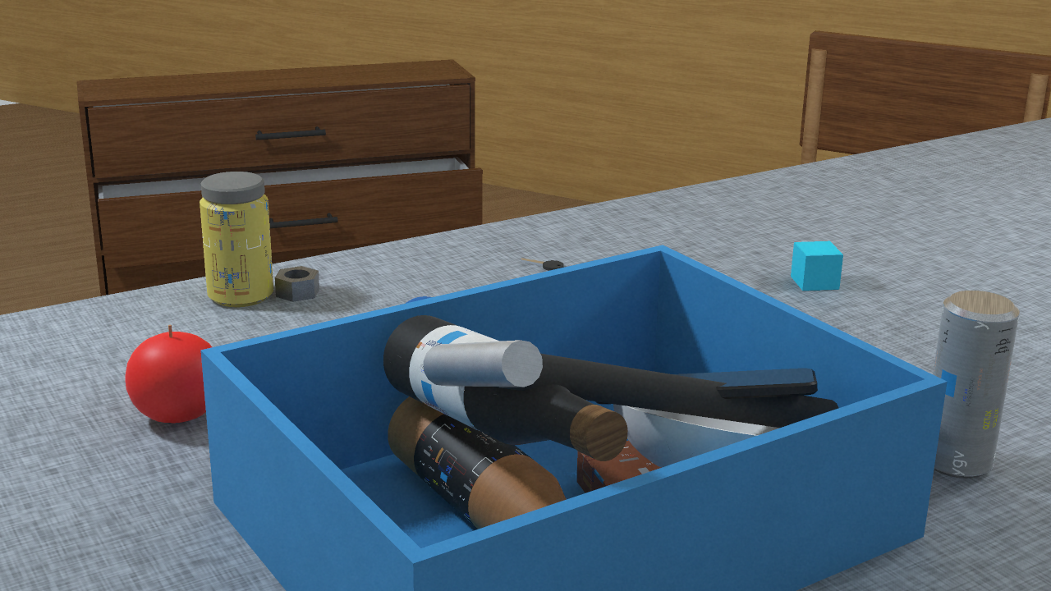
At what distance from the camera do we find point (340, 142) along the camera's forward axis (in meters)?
2.553

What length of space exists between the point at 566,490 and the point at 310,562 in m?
0.230

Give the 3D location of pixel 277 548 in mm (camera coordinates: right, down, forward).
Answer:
(-159, 162, 857)

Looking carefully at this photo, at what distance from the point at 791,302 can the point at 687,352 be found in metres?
0.255

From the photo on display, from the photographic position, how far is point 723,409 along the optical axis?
88.6 centimetres

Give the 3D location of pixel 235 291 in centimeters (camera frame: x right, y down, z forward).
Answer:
(-27.5, -0.4, 126.9)

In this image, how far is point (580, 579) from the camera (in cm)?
75.1

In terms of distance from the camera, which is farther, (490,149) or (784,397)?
(490,149)

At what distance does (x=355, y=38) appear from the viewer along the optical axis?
14.335 feet

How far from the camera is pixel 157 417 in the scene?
104.2 cm

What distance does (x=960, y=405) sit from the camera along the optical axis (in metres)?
0.978

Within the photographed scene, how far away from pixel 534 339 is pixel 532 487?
20.9 centimetres

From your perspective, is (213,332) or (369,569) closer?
(369,569)

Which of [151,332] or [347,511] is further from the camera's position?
[151,332]

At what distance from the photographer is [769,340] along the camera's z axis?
1008mm

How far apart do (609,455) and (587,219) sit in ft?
2.525

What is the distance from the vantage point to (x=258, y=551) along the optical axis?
891mm
